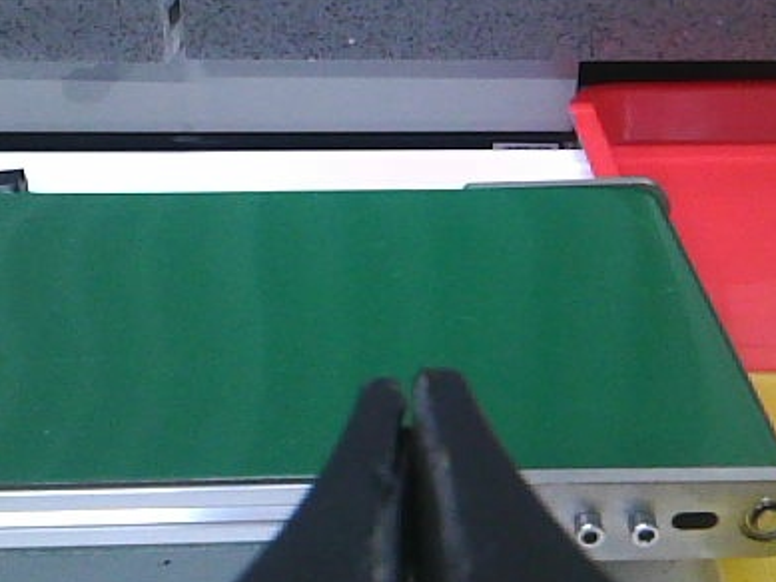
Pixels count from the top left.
(1) If the hand sits mid-frame, which side of it, left or right, has less room to spare because of the green conveyor belt located at [6, 337]?
Solution: left
(2) To centre the green conveyor belt located at [6, 337] by extending the frame, which side should I extend, left or right?
Solution: left
